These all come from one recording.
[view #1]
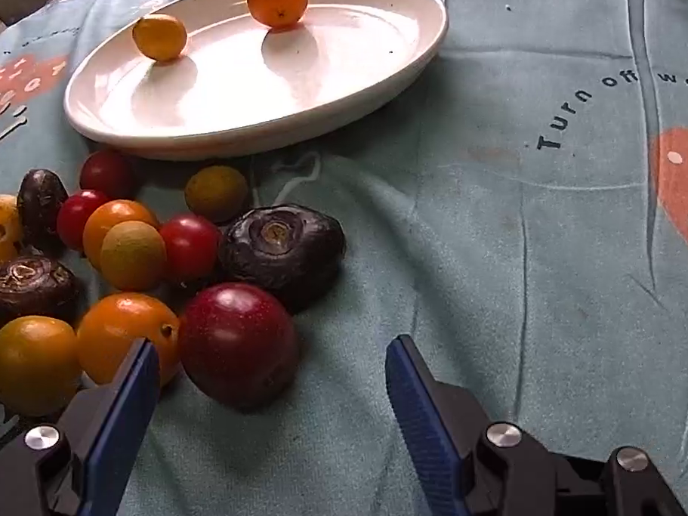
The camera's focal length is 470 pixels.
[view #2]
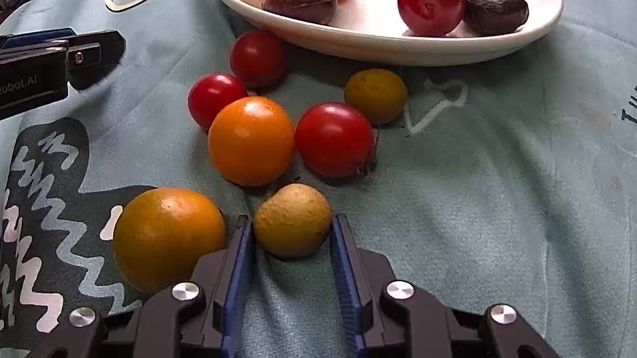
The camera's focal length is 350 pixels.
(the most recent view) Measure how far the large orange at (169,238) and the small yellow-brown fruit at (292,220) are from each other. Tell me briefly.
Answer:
About 40 mm, straight-line.
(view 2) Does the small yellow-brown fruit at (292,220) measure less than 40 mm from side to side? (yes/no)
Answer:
Yes.
